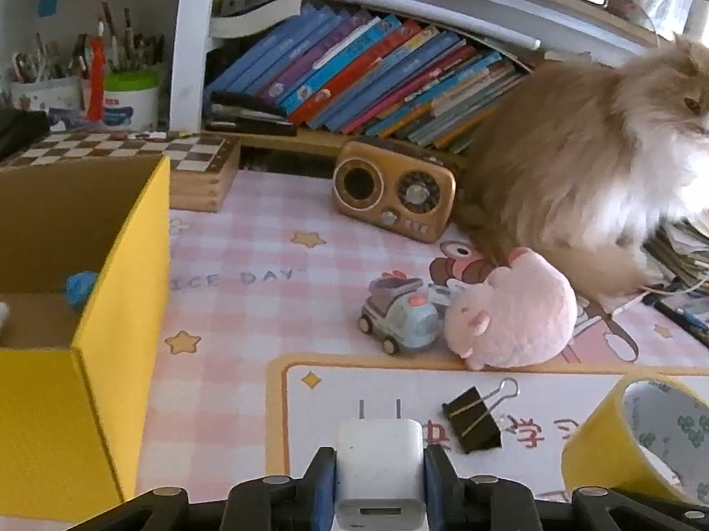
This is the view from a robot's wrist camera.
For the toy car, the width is 6.1 centimetres.
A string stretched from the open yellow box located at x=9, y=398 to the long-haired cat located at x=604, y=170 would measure 55.4 centimetres.
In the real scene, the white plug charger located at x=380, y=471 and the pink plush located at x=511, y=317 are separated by 24.7 centimetres, point to point.
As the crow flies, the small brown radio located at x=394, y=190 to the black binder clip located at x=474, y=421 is 29.1 centimetres.
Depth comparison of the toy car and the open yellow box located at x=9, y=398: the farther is the toy car.
